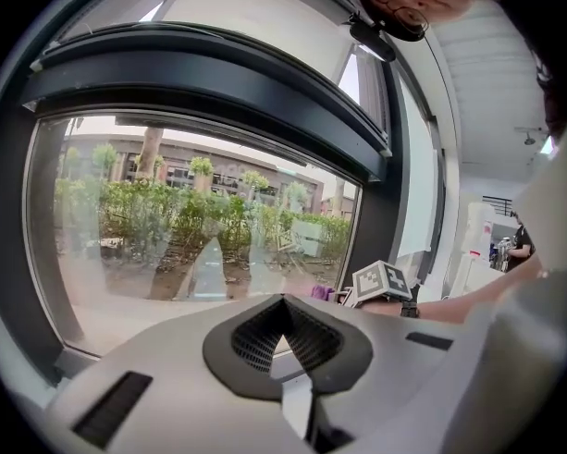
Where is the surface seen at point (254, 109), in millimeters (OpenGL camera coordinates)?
(-38, 157, -152)

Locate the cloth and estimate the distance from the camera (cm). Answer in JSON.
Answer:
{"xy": [323, 293], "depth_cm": 34.2}

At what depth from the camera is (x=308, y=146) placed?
235mm

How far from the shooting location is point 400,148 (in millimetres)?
262

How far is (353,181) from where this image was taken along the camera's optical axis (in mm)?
359

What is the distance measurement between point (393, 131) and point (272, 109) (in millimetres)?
336

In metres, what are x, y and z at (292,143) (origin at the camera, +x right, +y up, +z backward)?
(0.017, 0.150, -0.230)

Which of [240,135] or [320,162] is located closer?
[240,135]

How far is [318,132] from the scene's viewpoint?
0.644 feet

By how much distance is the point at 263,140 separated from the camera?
222mm

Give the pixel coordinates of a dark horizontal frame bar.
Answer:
(218, 85)

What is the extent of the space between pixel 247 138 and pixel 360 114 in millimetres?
225

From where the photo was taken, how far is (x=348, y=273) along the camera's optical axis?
0.403m

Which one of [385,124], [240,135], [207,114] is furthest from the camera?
[385,124]

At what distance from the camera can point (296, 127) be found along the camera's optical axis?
0.182 m

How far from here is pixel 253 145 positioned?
234 mm

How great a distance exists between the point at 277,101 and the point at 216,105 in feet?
0.276

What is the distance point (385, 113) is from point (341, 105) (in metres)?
0.205

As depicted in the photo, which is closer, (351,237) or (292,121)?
(292,121)
